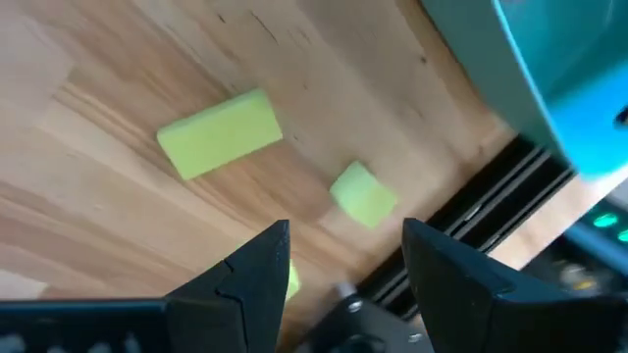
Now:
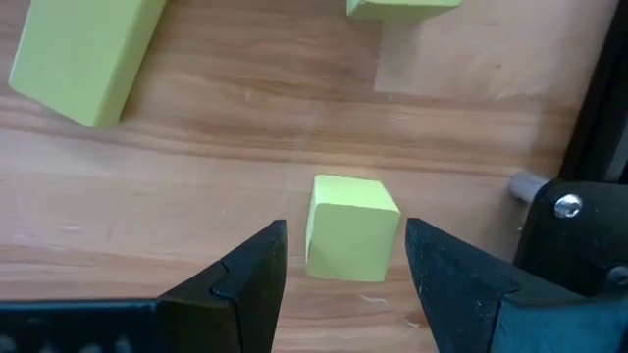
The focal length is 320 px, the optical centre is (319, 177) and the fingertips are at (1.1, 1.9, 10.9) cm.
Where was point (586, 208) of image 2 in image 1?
[360, 312]
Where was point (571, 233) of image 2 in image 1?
[350, 320]
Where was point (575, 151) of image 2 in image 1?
[369, 281]
